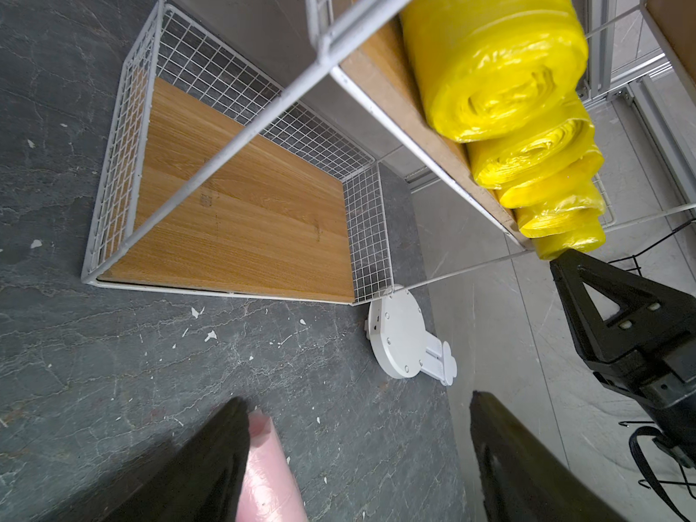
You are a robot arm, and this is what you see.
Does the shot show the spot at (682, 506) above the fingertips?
Nope.
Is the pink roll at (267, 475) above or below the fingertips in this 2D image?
Below.
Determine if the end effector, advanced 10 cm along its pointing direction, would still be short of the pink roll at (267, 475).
Nope.
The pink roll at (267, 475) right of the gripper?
Nope.
